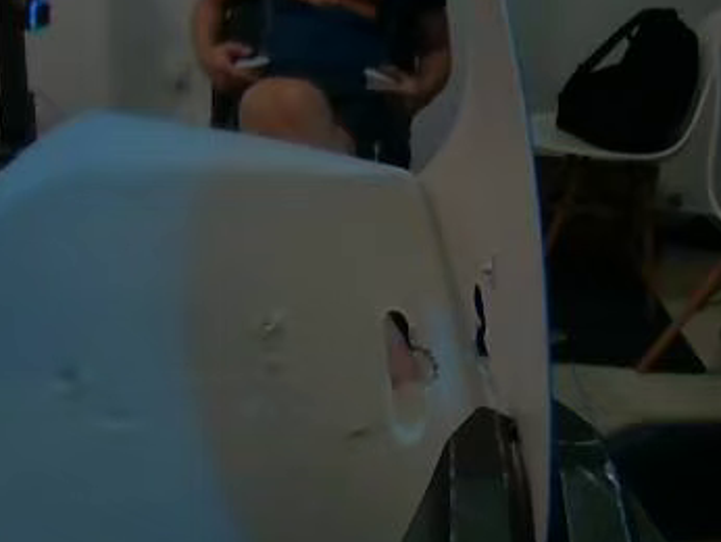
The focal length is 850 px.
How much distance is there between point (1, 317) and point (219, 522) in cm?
3.8

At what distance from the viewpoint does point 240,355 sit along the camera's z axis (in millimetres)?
119

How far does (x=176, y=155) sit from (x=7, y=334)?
3.1 centimetres

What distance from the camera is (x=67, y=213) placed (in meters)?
0.114

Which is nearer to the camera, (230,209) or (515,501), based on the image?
(515,501)

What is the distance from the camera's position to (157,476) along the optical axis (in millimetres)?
112

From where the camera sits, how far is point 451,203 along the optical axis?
0.391 feet

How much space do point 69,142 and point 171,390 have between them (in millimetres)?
35

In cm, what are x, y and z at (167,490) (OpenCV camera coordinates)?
(-2.5, 2.9, 11.3)

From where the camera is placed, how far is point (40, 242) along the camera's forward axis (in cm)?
11.2

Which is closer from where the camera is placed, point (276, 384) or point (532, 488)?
point (532, 488)

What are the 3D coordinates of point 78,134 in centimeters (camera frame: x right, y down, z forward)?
(-3.6, -1.8, 11.6)

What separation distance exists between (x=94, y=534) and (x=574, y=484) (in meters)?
0.063

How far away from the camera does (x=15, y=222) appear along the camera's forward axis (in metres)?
0.112

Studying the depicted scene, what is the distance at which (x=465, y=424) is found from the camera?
89 millimetres

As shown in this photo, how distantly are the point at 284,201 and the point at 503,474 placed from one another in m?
0.058

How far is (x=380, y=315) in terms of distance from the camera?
12.6cm

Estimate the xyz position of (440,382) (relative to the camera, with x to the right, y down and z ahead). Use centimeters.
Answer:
(1.2, 1.6, 12.2)

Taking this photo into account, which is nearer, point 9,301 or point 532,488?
point 532,488

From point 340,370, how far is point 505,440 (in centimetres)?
4.1

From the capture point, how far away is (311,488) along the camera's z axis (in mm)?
119
